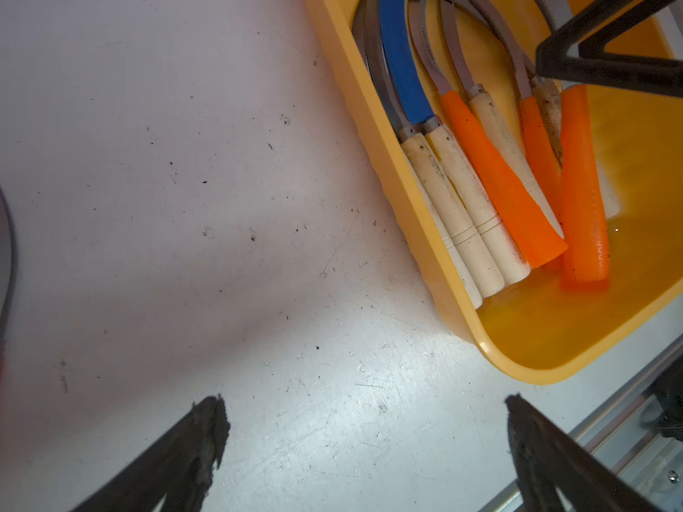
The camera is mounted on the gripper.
The way the yellow tray @ (542, 331) must go, vertically in the frame, to land at the orange-handled sickle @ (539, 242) is up.
The gripper lines up with the orange-handled sickle by moving to the right.
Keeping the gripper fixed, to line up with it the yellow tray @ (542, 331) would have to be pushed in this view to the left.
